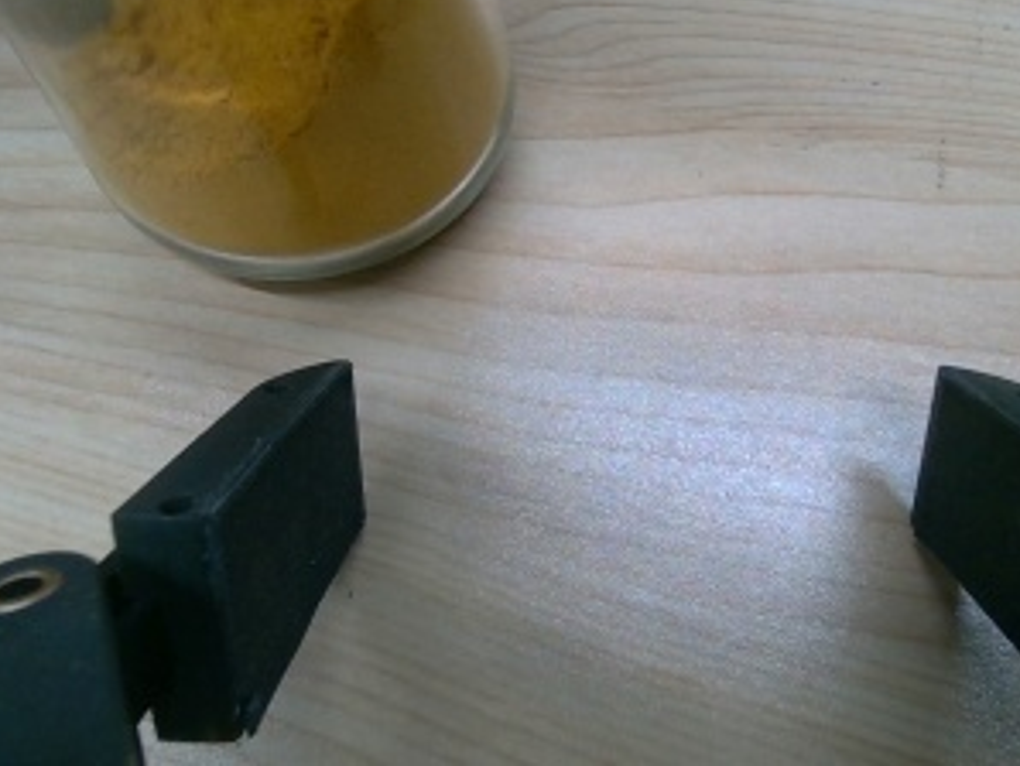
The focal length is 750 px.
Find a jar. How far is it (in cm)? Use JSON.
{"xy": [275, 76], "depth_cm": 11.9}
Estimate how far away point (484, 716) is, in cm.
12.3
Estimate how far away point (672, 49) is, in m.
0.182
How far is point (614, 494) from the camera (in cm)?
13.7
